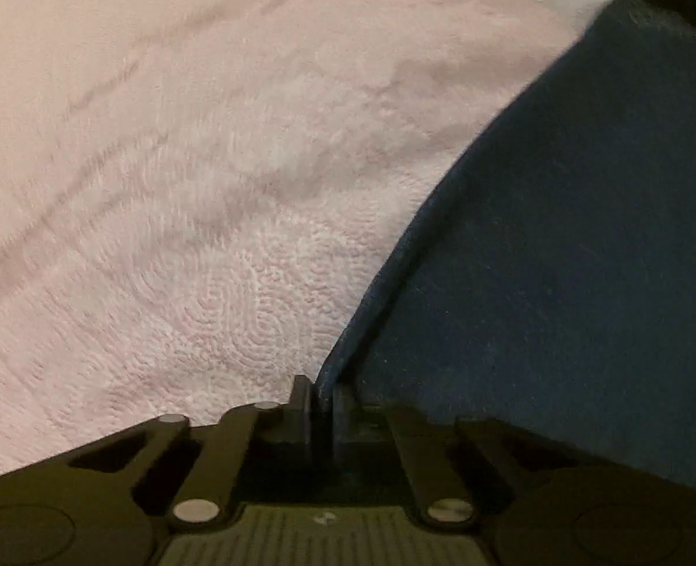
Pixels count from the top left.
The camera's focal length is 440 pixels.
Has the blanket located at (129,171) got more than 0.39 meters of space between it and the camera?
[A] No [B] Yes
[A] No
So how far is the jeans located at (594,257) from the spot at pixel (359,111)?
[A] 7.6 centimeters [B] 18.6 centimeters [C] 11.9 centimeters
[C] 11.9 centimeters
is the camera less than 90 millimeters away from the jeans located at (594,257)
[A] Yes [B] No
[B] No
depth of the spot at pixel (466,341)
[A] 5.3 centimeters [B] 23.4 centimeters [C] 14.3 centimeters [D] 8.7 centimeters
[C] 14.3 centimeters
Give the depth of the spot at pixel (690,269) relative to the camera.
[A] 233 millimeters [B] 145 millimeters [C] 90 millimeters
[B] 145 millimeters
